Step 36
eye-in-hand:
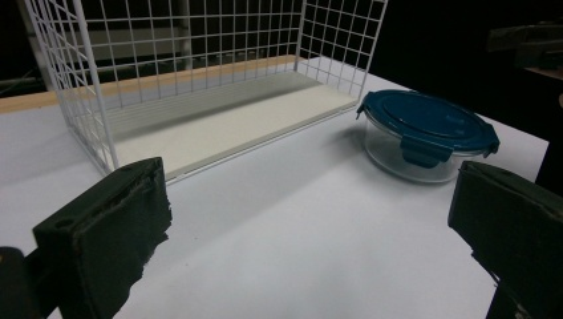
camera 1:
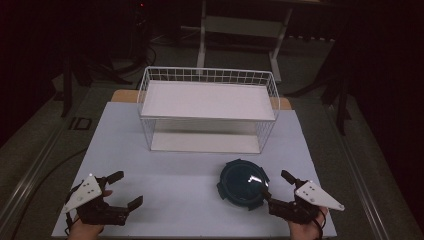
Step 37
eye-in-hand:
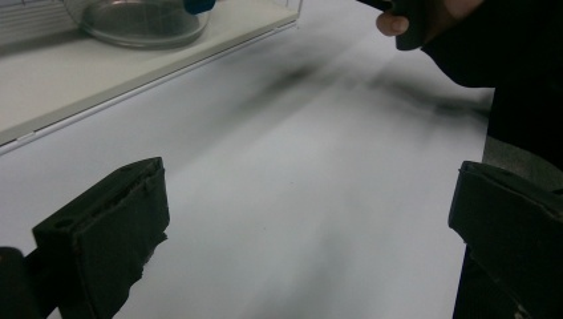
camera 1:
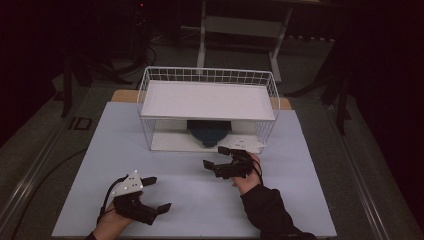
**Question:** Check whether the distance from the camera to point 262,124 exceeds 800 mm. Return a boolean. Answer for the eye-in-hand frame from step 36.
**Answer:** false

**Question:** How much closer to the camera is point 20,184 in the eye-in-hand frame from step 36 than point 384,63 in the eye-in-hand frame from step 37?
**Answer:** 110 mm

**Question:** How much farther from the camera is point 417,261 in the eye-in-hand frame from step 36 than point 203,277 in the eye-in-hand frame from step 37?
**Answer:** 98 mm

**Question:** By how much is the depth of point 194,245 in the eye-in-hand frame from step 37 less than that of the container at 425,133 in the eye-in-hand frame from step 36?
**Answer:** 148 mm

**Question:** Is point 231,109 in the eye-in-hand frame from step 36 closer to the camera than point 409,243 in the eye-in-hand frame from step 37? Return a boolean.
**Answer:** false

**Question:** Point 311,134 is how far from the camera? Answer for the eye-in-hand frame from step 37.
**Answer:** 245 mm

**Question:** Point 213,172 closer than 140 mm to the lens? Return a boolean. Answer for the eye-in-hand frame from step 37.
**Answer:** false

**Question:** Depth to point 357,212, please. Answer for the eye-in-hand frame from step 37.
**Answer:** 198 mm

